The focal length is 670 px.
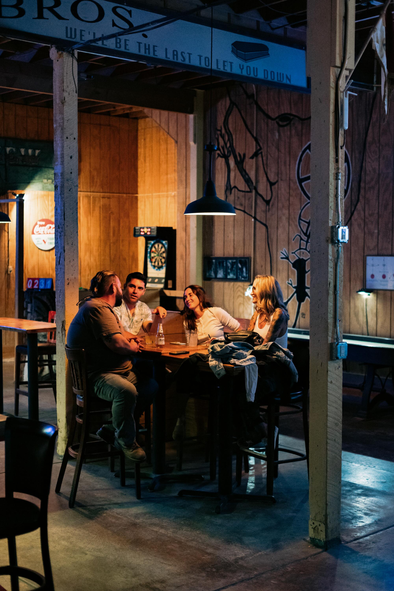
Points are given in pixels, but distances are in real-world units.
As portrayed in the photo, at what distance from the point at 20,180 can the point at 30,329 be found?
15.6 feet

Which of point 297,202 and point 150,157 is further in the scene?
point 150,157

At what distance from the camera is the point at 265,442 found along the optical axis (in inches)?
192

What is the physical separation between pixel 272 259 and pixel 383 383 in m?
2.18

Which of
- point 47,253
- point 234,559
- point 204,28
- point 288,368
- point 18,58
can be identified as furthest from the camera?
point 47,253

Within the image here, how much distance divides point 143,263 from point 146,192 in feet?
4.54

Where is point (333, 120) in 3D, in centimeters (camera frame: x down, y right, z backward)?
(-96, 75, -364)

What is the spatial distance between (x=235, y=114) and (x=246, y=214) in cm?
136

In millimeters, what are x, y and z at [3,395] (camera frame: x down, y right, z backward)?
(1138, -2211, -7609)

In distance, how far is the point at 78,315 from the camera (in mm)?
4617

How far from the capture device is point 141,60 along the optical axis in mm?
5332

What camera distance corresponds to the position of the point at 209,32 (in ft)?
18.0

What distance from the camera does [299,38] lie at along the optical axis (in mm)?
6645

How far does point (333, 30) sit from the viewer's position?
3.59 meters

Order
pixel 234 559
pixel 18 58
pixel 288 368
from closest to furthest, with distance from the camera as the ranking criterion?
pixel 234 559, pixel 288 368, pixel 18 58

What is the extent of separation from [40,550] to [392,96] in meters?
5.67

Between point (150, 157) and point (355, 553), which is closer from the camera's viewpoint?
point (355, 553)

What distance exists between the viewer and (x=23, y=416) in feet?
21.6

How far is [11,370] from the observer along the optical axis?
356 inches

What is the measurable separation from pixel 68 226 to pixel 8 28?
58.5 inches

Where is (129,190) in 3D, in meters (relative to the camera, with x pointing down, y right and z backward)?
(-1.76, -1.12, -11.10)

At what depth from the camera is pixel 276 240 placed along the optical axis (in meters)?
8.43

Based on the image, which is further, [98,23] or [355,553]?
[98,23]
